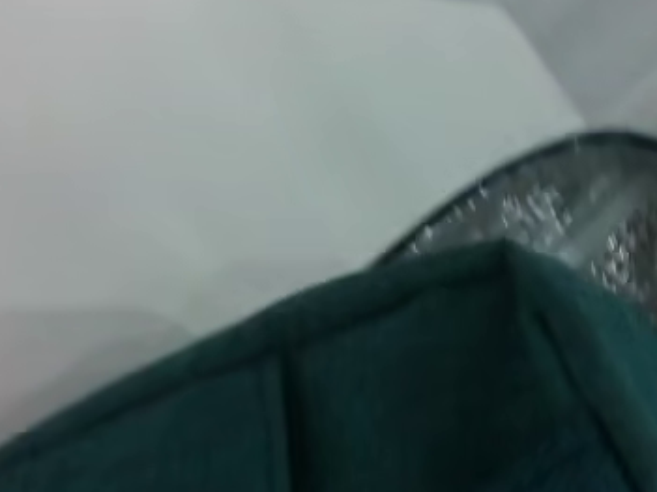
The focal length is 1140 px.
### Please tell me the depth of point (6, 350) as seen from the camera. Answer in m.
I'd say 0.329 meters.

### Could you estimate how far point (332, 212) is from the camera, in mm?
The camera is 498 millimeters from point (332, 212).

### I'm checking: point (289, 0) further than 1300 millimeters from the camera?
no

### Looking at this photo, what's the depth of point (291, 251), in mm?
It's 457 millimeters away.

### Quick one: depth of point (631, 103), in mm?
Point (631, 103) sits about 1317 millimeters away.

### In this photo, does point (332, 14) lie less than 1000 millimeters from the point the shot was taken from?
yes

